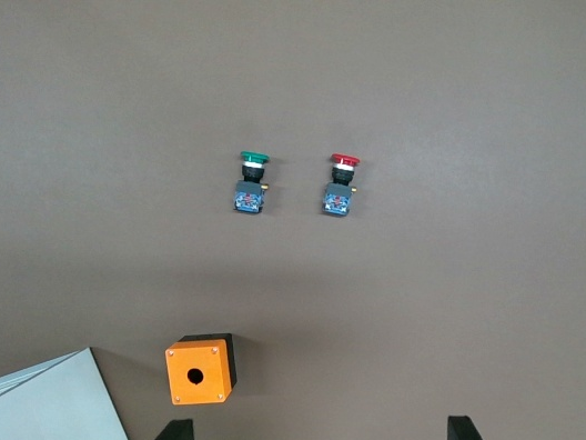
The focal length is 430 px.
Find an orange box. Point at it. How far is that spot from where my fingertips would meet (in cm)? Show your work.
Where the fingertips would meet: pixel (321, 424), depth ~ 16.4 cm
Orange box: pixel (200, 360), depth ~ 56.5 cm
Forward = object depth - fingertip depth = 56.5 - 16.4 = 40.1 cm
Right of the fingertips ~ -18.7 cm
Down from the fingertips ~ 6.2 cm
Straight-line distance = sqrt(forward**2 + right**2 + down**2) = sqrt(40.1**2 + (-18.7)**2 + 6.2**2) = 44.7 cm
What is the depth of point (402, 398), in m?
0.636
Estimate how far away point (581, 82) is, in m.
0.567
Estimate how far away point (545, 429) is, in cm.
64.2
